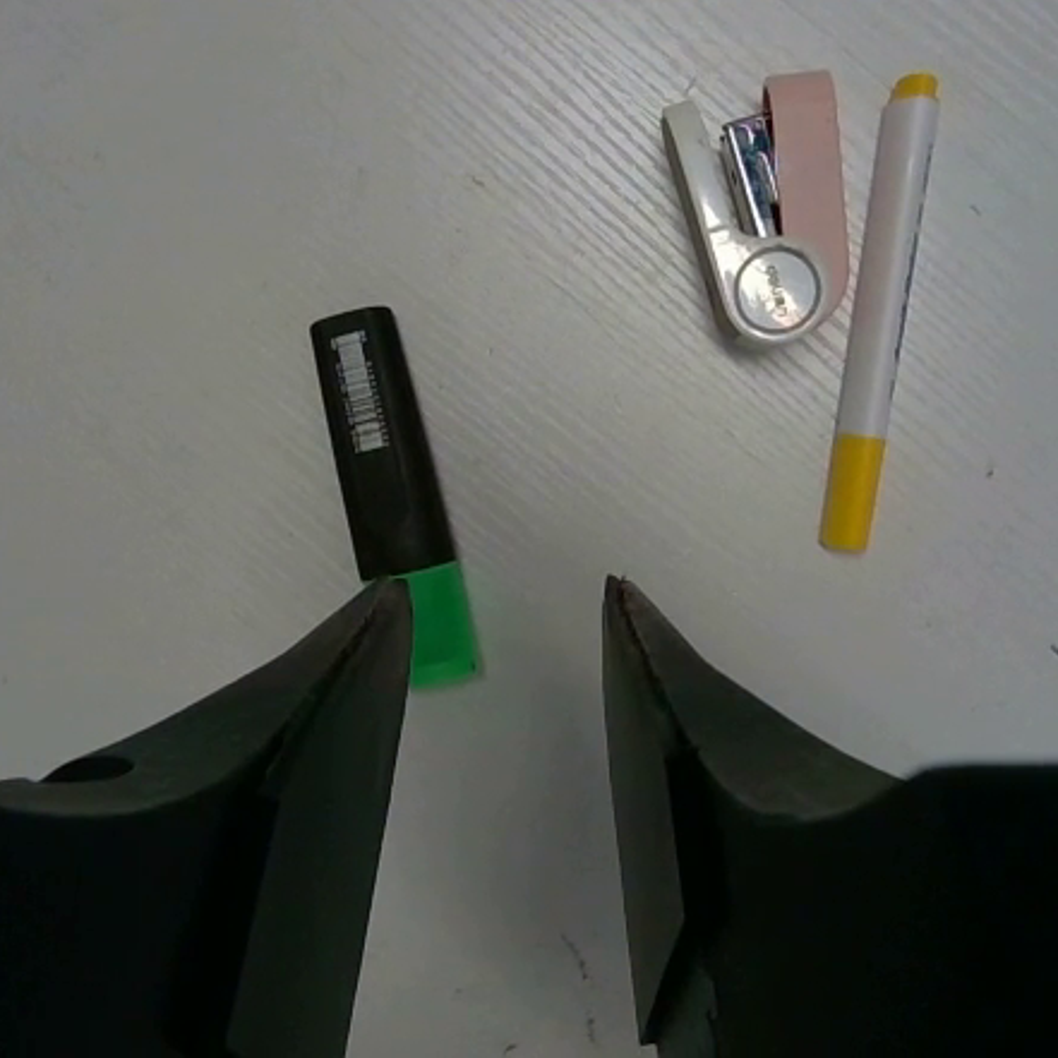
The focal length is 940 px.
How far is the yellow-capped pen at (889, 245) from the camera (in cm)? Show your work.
Physical span ≈ 12.4 cm
Edges: (841, 551), (916, 75)
Span in the image = √((916 − 841)² + (551 − 75)²) = 482 px
Distance from the camera = focal length × physical span / span in the image = 940 × 12.4 / 482 = 24.2 cm
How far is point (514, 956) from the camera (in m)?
0.278
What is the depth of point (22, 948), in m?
0.046
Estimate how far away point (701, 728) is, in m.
0.089
